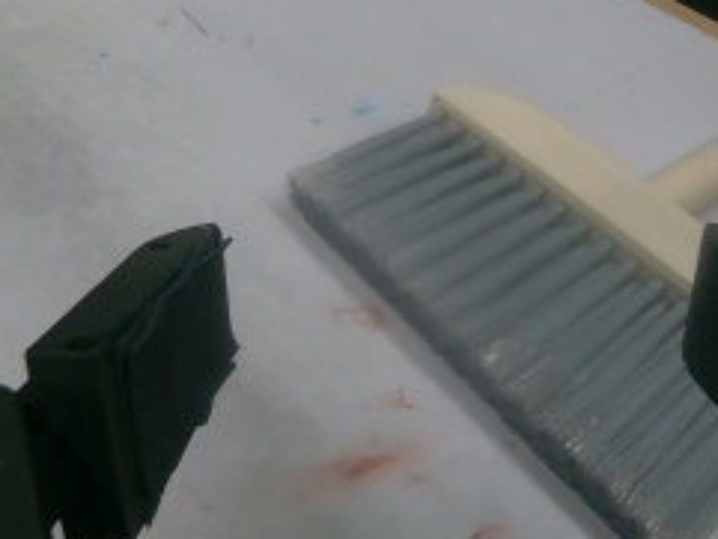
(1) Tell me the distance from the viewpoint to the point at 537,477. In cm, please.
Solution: It's about 16.0 centimeters away.
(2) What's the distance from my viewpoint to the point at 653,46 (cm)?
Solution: Depth: 36.0 centimeters.
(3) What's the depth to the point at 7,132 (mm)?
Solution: Roughly 210 millimeters from the viewpoint.
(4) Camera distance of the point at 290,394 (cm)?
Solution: About 16.5 centimeters.
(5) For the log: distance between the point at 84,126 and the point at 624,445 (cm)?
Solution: It's about 19.0 centimeters.
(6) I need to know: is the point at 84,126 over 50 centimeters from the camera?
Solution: Nope
